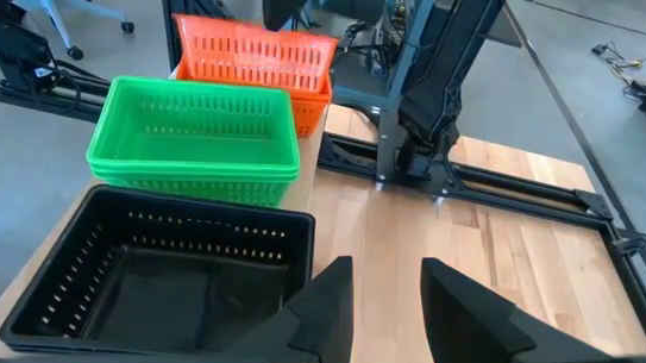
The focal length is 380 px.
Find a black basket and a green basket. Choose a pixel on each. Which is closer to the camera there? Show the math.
Black basket: at (156, 274), depth ≈ 28.7 cm
Green basket: at (196, 124), depth ≈ 37.0 cm
Comparison: 28.7 < 37.0
Closer: black basket
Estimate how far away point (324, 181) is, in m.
0.620
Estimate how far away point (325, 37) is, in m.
0.448
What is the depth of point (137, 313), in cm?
27.0
